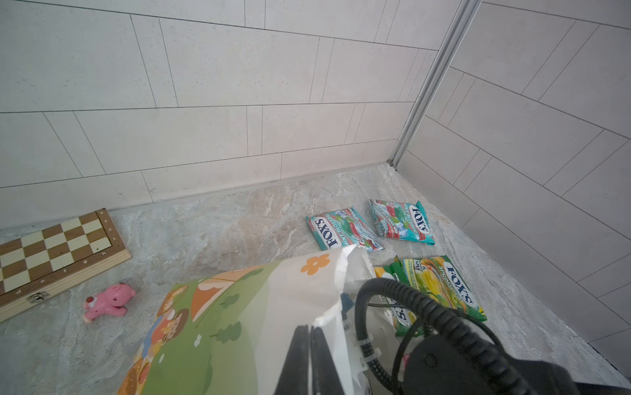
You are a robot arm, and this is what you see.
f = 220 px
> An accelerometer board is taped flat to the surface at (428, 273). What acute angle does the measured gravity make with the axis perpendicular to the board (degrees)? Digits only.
2
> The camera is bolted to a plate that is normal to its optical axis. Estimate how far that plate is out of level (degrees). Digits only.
50
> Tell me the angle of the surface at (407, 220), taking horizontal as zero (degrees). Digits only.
11
